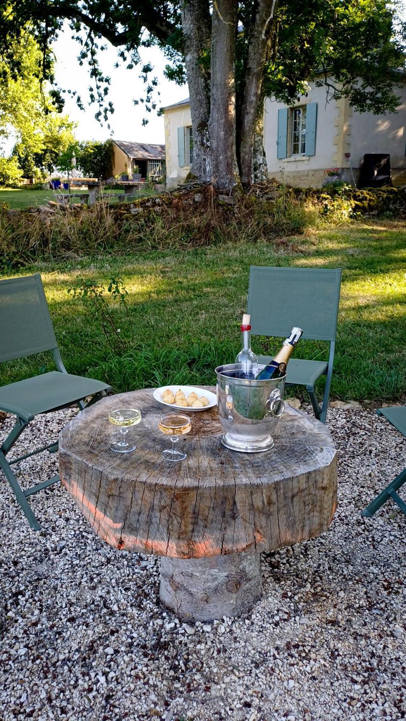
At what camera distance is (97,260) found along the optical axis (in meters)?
8.04

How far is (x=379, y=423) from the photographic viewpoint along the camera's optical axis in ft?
12.1

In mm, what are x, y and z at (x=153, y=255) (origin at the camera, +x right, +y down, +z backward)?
(-774, -1653, -8266)

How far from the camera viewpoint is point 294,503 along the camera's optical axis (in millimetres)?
1632

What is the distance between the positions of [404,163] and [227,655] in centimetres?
1779

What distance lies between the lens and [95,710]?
64.6 inches

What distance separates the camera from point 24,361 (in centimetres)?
469

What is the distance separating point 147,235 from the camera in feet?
28.6

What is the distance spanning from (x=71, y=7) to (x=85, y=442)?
1127 cm

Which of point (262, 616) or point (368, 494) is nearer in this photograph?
point (262, 616)

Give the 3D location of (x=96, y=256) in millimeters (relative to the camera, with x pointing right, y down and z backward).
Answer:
(-1662, -1620, -8211)

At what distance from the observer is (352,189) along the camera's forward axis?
11.7 metres

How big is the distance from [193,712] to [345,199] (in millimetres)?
11001

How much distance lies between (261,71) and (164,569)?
968 centimetres

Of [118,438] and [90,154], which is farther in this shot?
[90,154]

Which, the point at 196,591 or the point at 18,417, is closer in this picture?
the point at 196,591

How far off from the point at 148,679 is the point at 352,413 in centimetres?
253

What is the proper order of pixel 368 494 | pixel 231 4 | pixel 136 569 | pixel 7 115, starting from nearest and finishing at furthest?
pixel 136 569 → pixel 368 494 → pixel 231 4 → pixel 7 115

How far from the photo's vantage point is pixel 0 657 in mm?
1837

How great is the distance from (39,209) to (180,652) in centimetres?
791

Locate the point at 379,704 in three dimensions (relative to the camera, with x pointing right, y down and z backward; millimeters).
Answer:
(548, 1073, -1644)

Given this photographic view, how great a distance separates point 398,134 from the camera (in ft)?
53.8

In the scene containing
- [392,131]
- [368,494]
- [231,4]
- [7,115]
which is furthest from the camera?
[7,115]
